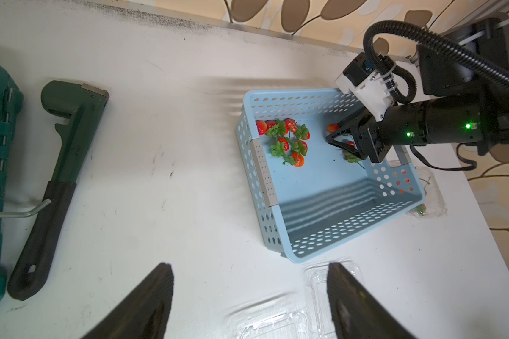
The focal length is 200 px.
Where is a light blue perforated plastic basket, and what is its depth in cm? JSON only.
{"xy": [319, 203], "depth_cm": 35.4}
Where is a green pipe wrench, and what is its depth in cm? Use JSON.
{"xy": [73, 101], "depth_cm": 24.3}
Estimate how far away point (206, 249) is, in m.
0.269
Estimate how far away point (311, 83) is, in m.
0.449
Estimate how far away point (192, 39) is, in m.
0.365
